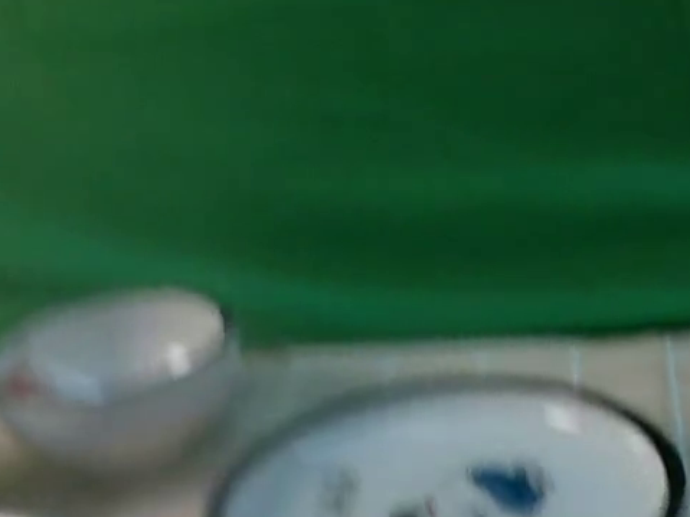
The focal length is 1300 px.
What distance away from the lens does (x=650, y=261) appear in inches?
26.19

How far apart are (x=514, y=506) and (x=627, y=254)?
19.3cm

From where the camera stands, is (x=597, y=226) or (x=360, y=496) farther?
(x=597, y=226)

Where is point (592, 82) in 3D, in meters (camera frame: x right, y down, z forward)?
(0.123, -0.088, 0.648)

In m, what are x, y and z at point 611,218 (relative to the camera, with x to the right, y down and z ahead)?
(0.137, -0.021, 0.665)

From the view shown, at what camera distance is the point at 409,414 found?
0.59m

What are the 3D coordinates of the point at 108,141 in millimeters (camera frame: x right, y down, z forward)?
(-122, -60, 710)

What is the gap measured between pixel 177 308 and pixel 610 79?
239mm

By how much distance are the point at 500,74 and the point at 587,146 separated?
0.06 metres

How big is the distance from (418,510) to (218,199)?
0.24 m

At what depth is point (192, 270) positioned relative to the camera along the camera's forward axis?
2.364 feet

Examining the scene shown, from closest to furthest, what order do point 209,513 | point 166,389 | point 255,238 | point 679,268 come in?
point 209,513, point 166,389, point 679,268, point 255,238

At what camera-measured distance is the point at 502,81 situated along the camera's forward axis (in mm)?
658

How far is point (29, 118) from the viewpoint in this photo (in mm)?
714

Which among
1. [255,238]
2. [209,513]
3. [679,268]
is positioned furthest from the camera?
[255,238]

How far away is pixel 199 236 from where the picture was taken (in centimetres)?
71.6

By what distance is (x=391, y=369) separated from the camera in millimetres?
677

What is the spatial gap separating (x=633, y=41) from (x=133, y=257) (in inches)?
11.36

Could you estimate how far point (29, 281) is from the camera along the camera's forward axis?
73.5 centimetres

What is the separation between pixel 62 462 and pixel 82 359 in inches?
1.98

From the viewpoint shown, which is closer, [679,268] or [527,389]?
[527,389]

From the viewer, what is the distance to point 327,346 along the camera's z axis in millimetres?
713

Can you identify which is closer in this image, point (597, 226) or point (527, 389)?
point (527, 389)
